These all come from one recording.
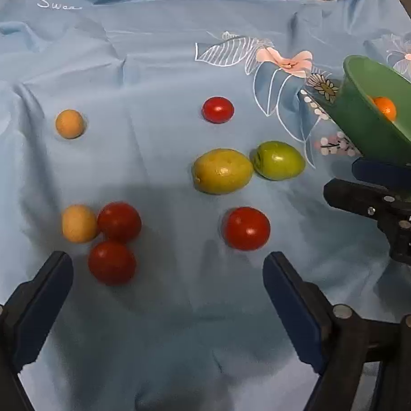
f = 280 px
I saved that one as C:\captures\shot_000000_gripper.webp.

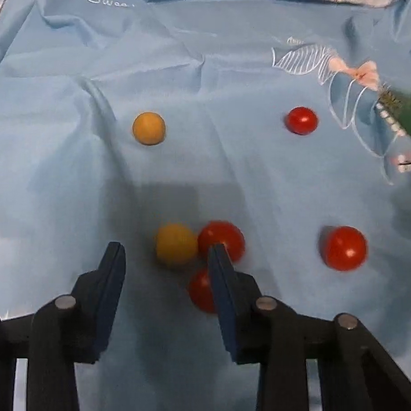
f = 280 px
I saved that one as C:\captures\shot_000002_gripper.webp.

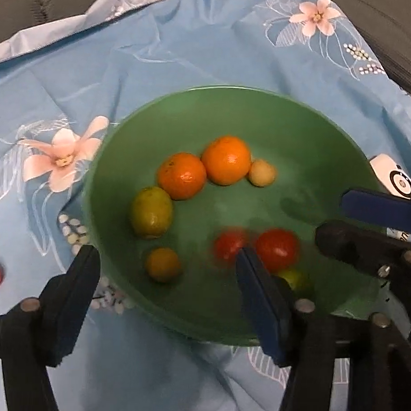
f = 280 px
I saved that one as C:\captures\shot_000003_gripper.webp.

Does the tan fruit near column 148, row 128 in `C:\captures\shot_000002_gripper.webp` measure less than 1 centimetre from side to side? No.
